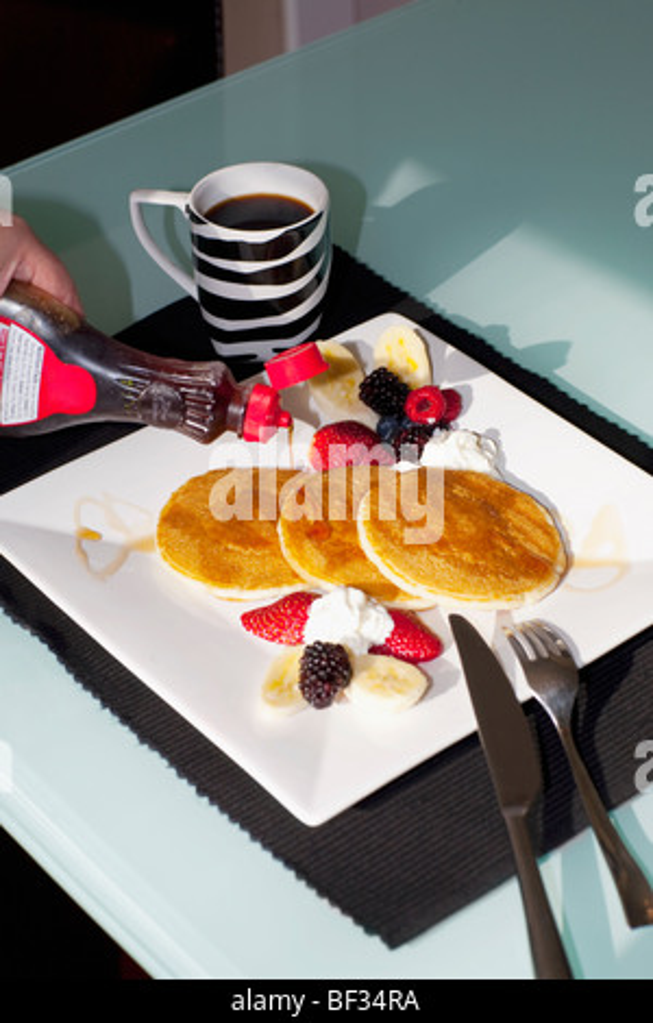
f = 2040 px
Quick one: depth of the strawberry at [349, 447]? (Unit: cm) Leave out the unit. 112.4
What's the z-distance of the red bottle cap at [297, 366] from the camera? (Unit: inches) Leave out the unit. 43.7
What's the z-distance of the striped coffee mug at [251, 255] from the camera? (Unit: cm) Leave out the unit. 117.1
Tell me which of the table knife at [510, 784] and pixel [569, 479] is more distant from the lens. pixel [569, 479]
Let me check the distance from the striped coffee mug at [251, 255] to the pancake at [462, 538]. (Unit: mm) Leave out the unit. 229
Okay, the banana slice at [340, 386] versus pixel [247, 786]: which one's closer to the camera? pixel [247, 786]
